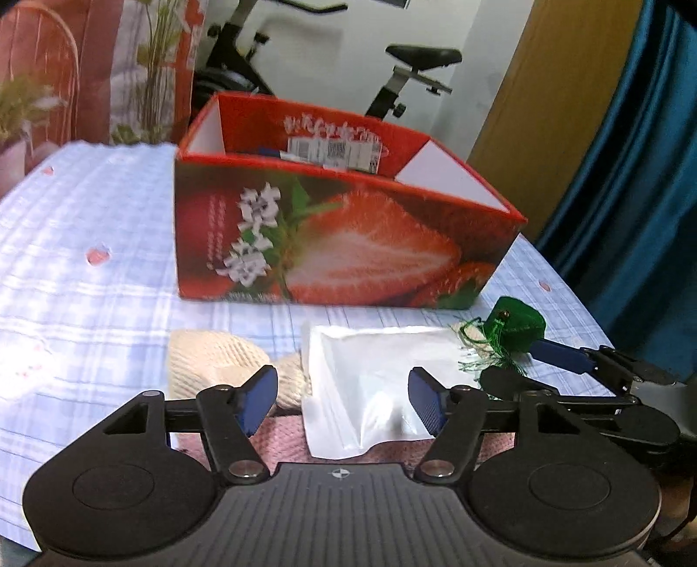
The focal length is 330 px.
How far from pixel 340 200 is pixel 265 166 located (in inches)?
2.31

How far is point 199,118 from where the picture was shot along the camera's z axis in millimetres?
238

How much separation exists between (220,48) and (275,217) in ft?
3.414

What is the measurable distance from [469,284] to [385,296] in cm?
9.5

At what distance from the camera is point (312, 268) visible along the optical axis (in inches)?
10.35

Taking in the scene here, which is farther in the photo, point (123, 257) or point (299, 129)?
point (299, 129)

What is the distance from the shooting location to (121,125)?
1.890ft

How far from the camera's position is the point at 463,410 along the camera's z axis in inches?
3.28

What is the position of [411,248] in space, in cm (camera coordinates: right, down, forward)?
(5.9, -4.0, 26.9)

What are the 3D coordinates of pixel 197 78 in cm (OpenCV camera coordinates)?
(-49.6, -74.9, 85.7)

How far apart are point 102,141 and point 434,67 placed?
94.3 cm

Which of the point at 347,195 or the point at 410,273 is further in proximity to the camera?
the point at 410,273

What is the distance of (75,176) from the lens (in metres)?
0.337

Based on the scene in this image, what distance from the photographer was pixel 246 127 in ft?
1.187

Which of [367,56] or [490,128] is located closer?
[490,128]

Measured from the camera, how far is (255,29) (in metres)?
0.967

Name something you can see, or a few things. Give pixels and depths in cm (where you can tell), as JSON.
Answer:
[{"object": "clear plastic pouch", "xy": [370, 380]}, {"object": "open strawberry box", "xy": [340, 244], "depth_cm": 25.1}, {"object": "blue checked cloth", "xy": [87, 284], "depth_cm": 23.1}, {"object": "white labelled packet", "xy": [336, 153], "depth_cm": 41.5}]

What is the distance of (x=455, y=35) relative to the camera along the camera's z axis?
0.944m
